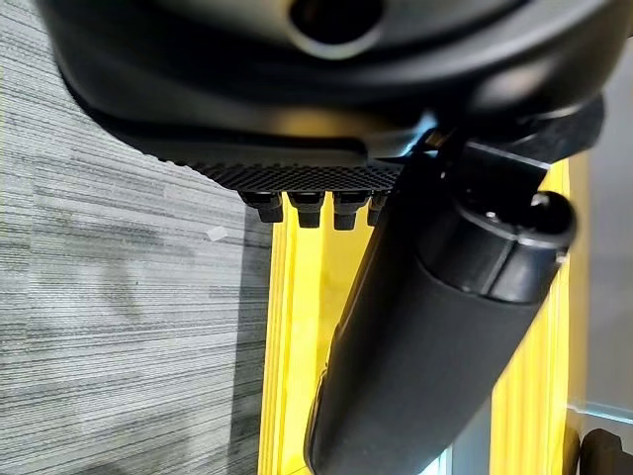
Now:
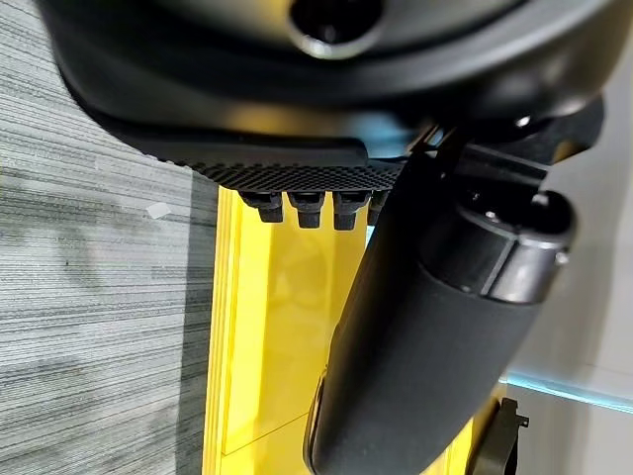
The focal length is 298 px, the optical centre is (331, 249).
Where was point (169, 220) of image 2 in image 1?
[226, 242]
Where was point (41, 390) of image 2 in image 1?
[107, 404]
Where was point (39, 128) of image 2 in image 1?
[117, 160]
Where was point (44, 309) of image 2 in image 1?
[114, 325]
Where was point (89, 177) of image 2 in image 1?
[159, 204]
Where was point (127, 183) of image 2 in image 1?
[189, 208]
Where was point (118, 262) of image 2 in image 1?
[180, 282]
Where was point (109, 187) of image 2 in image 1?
[175, 213]
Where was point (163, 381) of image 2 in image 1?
[217, 400]
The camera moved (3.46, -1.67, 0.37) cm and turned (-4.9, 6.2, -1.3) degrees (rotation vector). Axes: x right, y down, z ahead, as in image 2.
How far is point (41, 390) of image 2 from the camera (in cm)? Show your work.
Match in image 1: (107, 404)
Lens distortion: too large to triangulate
Depth ≈ 47.5 cm
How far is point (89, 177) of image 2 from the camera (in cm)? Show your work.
Match in image 1: (159, 204)
Lens distortion: small
Corrected for the turn = (159, 204) rotated by (4.9, -6.2, 1.3) degrees = (111, 168)
Shift in x = 111 − 89 = 22 px
Pixels from centre = 111 − 331 = -220 px
Depth = (focal length × move right − pixels from centre × move ahead) / shift = (298 × 3.46 − (-220) × 0.37) / 22 = (1031.08 − (-81.4)) / 22 = 1112.48 / 22 = 50.6 cm
